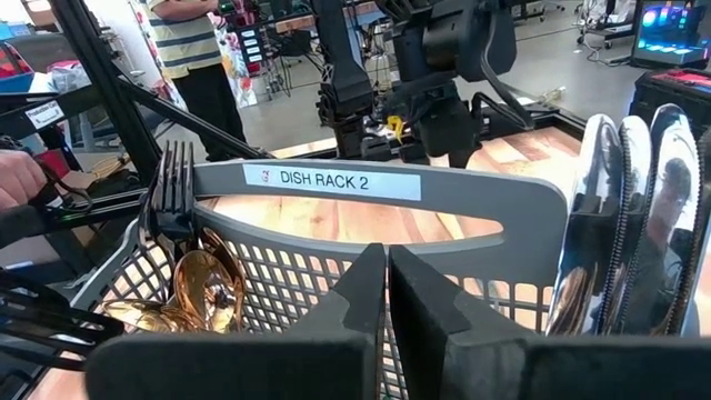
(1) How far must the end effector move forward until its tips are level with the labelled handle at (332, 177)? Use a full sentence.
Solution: Along the tool axis, the labelled handle at (332, 177) sits beyond the tool tip by 6.5 cm.
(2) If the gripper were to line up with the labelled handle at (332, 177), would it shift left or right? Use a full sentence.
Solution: Measured against the claw, the labelled handle at (332, 177) lies left.
